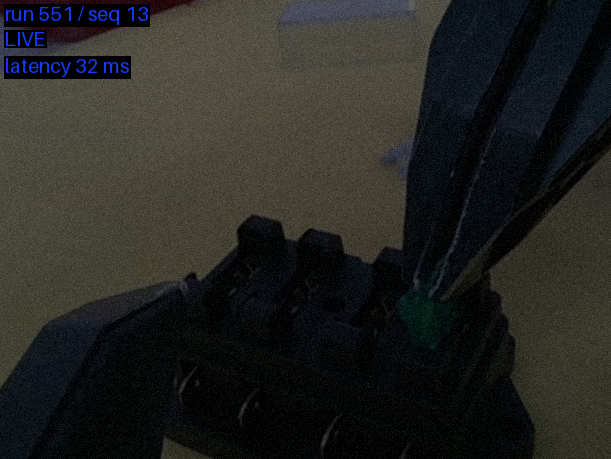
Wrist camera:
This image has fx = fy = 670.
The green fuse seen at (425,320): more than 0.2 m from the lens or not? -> Nope
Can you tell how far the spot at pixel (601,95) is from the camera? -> 0.097 m
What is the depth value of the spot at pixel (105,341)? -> 0.074 m
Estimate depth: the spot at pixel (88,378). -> 0.068 m
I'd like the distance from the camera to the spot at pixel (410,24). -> 0.323 m
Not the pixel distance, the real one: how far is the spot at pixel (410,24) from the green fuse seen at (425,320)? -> 0.240 m
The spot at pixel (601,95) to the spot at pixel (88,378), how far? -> 0.080 m
